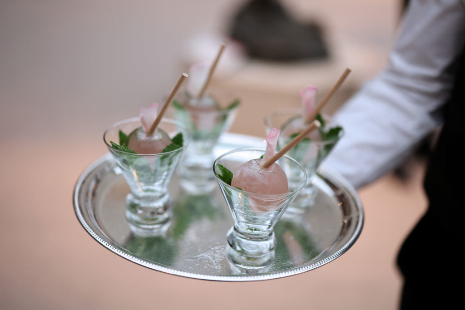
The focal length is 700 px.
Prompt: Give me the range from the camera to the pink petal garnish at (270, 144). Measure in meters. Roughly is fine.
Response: 0.71 m.

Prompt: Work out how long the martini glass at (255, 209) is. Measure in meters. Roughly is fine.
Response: 0.13 m.

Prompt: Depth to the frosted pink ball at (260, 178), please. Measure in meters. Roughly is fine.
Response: 0.72 m.

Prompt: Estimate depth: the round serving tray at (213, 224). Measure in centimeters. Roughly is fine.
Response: 83 cm.

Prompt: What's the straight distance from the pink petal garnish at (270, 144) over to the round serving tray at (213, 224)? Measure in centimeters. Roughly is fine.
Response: 17 cm.

